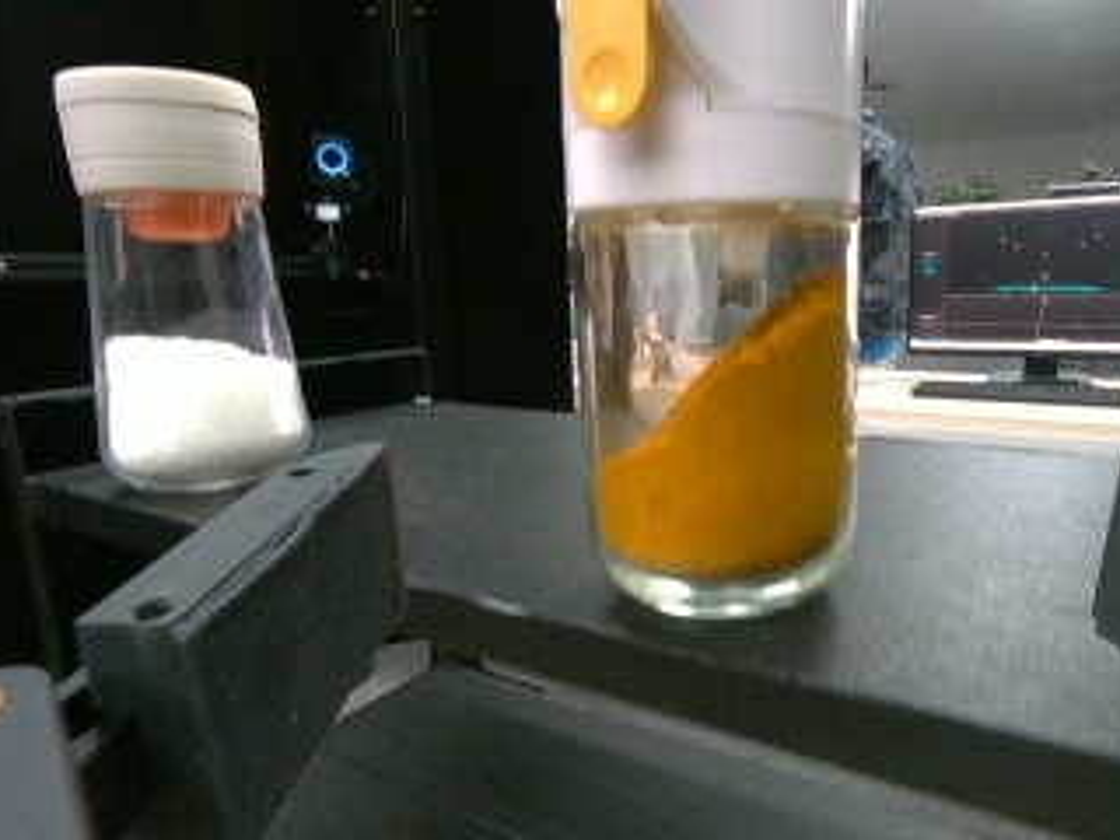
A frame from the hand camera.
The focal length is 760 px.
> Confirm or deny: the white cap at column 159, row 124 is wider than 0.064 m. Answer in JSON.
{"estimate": false}
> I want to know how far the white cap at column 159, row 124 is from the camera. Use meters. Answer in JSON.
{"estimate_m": 0.229}
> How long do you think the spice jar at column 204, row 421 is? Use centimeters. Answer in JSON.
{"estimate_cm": 13.0}
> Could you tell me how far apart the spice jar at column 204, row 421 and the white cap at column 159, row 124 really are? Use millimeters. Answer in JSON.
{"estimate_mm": 92}
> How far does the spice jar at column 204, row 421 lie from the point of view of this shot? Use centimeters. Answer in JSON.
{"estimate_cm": 24.4}
